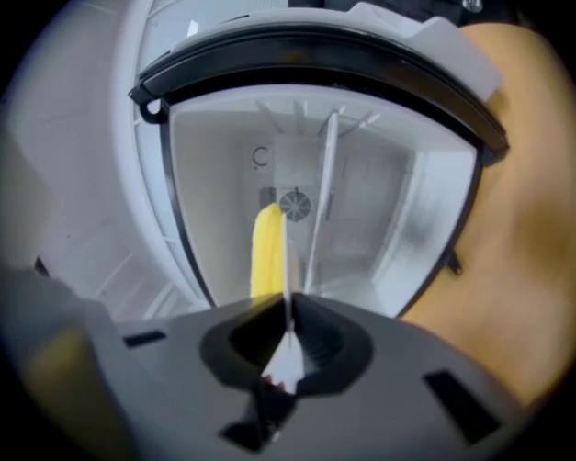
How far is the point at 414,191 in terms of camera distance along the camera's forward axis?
0.212m

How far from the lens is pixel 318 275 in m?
0.364

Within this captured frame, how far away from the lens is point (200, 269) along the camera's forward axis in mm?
210

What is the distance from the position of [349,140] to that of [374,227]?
234 mm

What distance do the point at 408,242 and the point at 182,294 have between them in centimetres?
264.6

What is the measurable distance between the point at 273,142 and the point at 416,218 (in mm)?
343

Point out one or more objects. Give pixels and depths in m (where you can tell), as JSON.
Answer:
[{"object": "plate", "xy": [285, 262]}, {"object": "corn", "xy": [265, 252], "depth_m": 0.135}]

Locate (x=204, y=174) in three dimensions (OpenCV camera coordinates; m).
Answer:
(-0.127, -0.085, 0.182)

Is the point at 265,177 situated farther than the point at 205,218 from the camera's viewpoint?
Yes

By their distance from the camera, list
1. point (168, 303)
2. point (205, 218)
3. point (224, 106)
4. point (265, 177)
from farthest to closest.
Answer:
1. point (168, 303)
2. point (265, 177)
3. point (205, 218)
4. point (224, 106)

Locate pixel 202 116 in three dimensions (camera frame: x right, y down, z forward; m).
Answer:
(-0.102, -0.135, 0.119)

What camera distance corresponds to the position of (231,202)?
10.98 inches

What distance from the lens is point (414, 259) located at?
0.211m

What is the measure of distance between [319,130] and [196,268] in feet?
1.048

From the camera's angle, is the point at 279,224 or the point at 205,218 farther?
the point at 205,218

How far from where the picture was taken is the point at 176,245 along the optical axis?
1190 mm

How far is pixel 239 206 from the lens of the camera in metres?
0.322

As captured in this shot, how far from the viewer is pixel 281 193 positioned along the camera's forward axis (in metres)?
0.337
